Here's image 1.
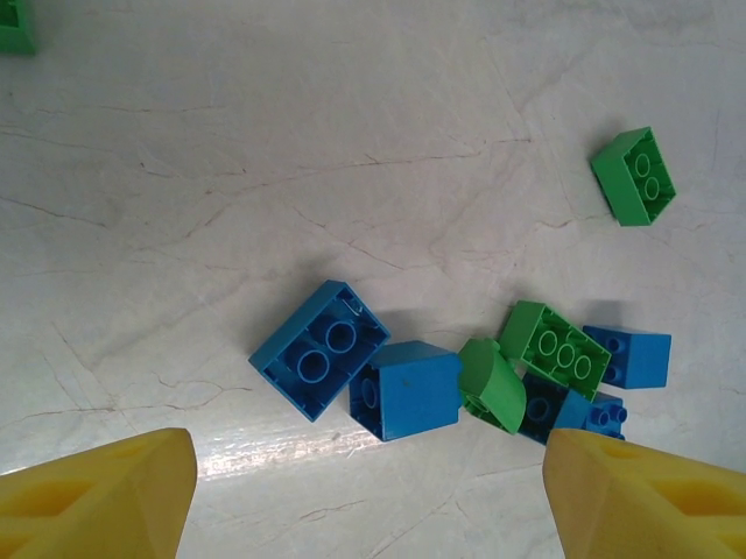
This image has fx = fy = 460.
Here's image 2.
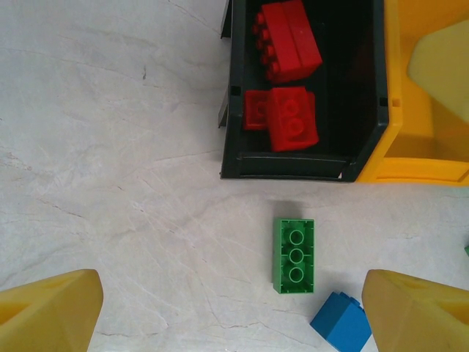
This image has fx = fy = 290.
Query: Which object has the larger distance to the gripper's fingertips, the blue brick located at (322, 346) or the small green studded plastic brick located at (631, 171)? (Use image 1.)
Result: The small green studded plastic brick
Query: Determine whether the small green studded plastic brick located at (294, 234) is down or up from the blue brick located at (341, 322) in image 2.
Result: Up
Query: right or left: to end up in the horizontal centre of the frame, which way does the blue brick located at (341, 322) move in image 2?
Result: Left
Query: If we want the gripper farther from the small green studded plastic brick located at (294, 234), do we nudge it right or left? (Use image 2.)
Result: Left
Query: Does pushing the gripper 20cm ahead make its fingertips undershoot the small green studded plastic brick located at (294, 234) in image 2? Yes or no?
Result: No
